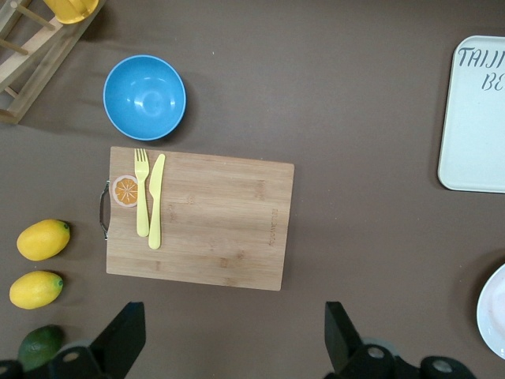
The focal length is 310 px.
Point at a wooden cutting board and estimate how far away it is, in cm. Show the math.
Position in the image: (225, 204)
Edge pixels: (111, 210), (287, 227)
Size in pixels = sqrt((287 - 111)**2 + (227 - 210)**2) = 177 px
Physical size ~ 32.4 cm
Distance from the camera = focal length * physical size / size in pixels = 310 * 32.4 / 177 = 56.7 cm
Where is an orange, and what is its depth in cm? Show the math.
Position in the image: (125, 187)
Edge pixels: (124, 175), (124, 206)
Size in pixels = 206 - 175 = 31 px
Physical size ~ 5.6 cm
Distance from the camera = focal length * physical size / size in pixels = 310 * 5.6 / 31 = 56.0 cm
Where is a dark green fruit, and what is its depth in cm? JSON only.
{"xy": [43, 343], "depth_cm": 55.0}
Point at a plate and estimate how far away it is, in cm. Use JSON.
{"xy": [491, 299], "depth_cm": 57.0}
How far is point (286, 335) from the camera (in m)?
0.59
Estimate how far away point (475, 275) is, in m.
0.58
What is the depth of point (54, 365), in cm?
9.9
